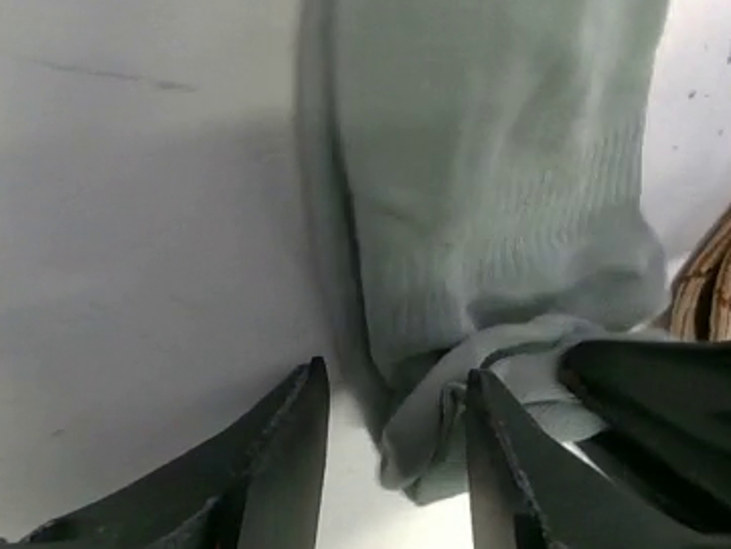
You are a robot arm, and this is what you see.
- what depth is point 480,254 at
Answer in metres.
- 0.153 m
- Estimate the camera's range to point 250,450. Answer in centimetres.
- 10.2 cm
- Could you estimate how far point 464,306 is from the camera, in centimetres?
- 15.3 cm
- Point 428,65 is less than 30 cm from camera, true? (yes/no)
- yes
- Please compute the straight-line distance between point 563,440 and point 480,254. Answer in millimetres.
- 40 mm
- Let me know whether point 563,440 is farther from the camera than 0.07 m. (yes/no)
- yes
